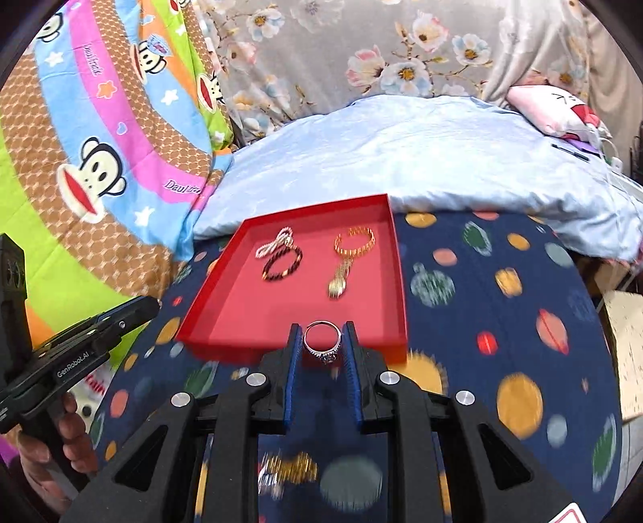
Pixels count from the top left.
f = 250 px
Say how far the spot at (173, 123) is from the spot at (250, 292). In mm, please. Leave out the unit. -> 679
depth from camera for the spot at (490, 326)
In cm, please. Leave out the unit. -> 20.4
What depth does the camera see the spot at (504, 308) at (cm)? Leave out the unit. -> 21.2
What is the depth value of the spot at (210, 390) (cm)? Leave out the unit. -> 23.7
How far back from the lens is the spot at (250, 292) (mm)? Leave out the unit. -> 340
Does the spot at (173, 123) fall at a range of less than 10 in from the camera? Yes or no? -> no
